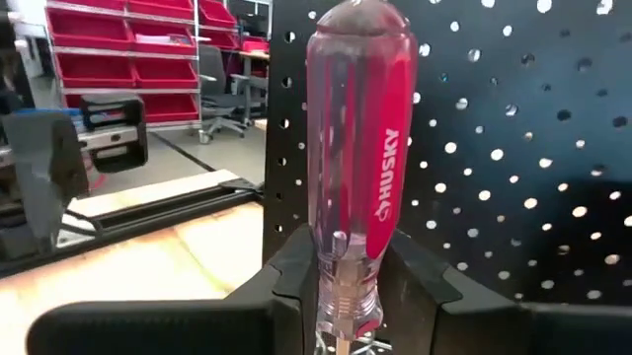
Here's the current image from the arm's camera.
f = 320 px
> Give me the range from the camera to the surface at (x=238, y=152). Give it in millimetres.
3272 mm
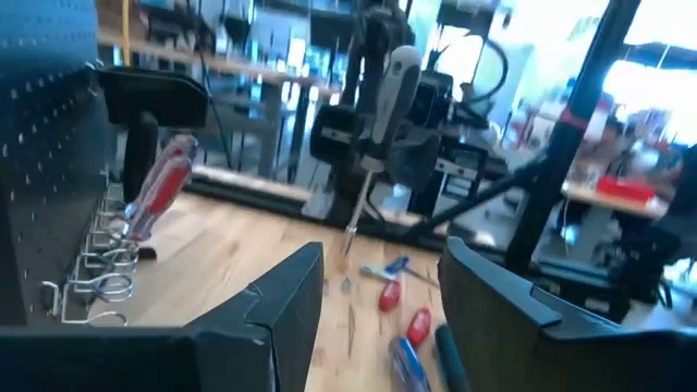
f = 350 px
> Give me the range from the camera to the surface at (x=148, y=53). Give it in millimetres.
2013 mm
